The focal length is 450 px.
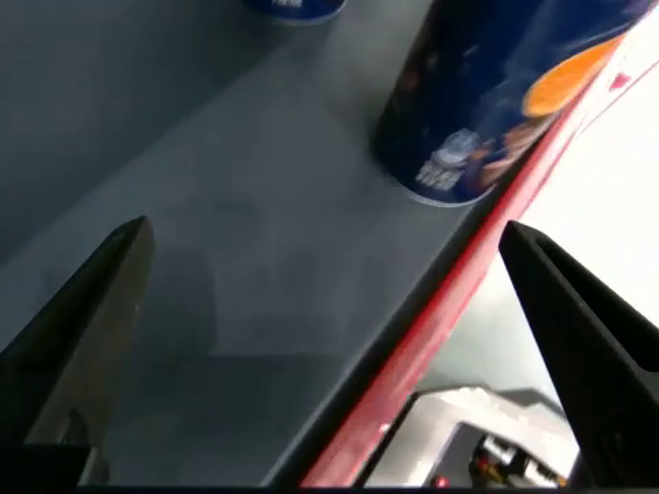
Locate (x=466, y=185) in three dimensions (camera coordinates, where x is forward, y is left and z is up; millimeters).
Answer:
(209, -61, 27)

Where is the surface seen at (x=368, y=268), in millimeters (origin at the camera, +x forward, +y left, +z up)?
(194, -16, -9)

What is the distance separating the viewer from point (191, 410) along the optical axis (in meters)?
0.16

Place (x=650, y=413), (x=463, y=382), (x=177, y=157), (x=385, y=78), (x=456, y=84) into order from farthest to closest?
1. (x=463, y=382)
2. (x=385, y=78)
3. (x=177, y=157)
4. (x=456, y=84)
5. (x=650, y=413)

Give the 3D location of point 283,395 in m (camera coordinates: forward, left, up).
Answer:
(0.166, 0.017, -0.056)

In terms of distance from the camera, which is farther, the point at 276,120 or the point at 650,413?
the point at 276,120

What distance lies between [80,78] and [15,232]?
3.36 inches

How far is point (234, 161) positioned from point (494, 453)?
36.08 inches

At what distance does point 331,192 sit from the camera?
20.8 cm

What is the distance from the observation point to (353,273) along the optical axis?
0.19 metres

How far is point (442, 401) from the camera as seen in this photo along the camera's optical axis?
35.59 inches

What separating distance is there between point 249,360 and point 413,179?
0.11 metres

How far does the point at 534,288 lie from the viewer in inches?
4.50

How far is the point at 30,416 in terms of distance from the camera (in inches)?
2.54

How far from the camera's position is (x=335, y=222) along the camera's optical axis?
202 mm

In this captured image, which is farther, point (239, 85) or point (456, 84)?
point (239, 85)

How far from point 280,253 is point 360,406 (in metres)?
0.07

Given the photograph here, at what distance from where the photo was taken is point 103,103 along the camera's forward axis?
20.8 cm

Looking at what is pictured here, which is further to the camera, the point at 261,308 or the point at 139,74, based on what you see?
the point at 139,74

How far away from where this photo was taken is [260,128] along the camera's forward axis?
21.8 centimetres

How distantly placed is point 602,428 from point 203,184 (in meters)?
0.17

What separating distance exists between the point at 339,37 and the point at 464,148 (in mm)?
113

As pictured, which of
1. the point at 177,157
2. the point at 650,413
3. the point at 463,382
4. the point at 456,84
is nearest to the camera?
the point at 650,413
